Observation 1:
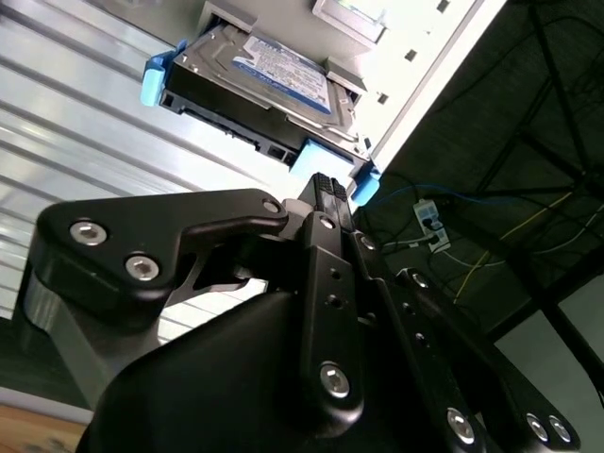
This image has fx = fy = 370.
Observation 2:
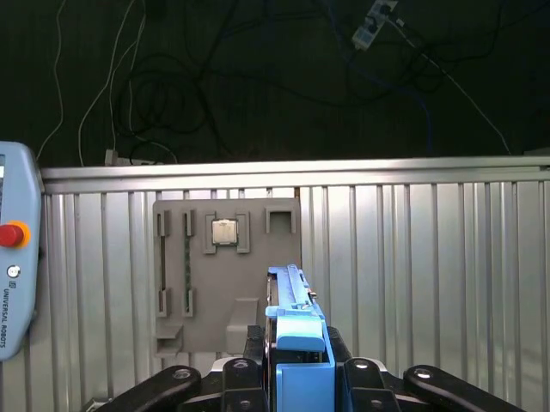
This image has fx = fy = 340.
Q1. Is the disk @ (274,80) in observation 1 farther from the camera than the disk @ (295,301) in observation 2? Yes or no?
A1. Yes

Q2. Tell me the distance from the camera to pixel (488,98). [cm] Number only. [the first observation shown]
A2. 113.0

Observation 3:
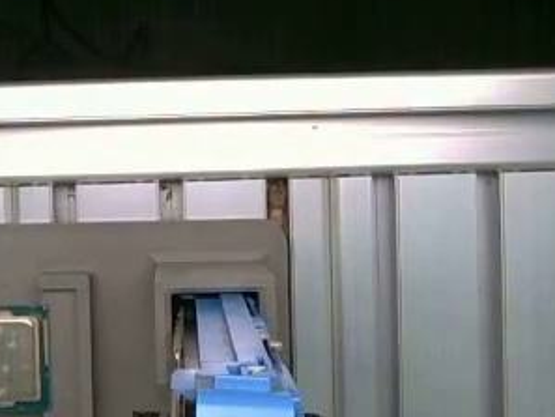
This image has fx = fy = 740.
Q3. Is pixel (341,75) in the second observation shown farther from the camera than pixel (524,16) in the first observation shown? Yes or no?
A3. Yes

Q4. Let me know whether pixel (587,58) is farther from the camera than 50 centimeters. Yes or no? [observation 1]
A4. Yes

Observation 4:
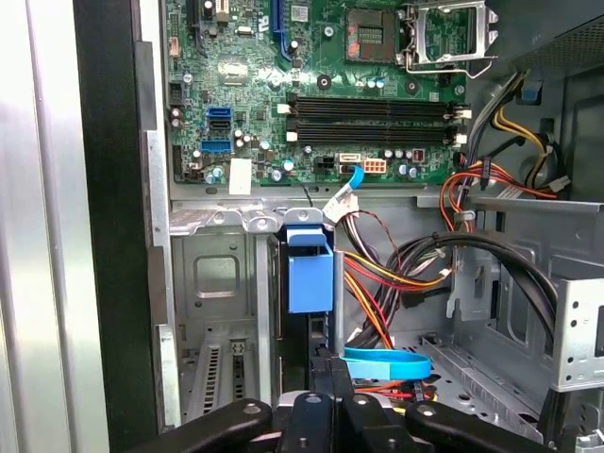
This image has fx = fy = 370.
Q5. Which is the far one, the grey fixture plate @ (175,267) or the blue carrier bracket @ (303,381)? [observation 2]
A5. grey fixture plate

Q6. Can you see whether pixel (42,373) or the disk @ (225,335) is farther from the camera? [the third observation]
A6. pixel (42,373)

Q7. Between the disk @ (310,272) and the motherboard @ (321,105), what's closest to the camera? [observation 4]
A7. disk

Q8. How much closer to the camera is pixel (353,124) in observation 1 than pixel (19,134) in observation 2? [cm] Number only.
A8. 111.8

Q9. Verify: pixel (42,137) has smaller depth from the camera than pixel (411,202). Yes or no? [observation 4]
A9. Yes

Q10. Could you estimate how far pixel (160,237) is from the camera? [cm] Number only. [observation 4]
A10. 14.6

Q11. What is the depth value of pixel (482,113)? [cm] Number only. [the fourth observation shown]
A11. 32.1

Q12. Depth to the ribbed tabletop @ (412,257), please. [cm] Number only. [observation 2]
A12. 49.3

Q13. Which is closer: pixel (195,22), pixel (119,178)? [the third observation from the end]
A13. pixel (119,178)

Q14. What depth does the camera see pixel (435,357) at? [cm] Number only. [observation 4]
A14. 32.1

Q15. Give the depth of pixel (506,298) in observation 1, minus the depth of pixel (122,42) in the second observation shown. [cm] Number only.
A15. 24.8

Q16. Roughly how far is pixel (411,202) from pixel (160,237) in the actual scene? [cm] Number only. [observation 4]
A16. 24.4

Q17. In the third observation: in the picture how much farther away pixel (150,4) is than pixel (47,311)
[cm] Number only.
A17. 82.7

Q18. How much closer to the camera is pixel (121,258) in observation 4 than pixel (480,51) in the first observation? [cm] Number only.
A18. 92.1

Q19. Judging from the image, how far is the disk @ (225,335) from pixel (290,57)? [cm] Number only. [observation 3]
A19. 95.8

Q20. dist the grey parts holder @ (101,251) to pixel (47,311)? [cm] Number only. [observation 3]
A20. 2.8

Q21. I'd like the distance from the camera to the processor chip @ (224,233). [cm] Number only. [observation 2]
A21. 46.8

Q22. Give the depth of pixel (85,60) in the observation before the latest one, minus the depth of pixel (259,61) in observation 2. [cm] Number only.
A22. -24.4

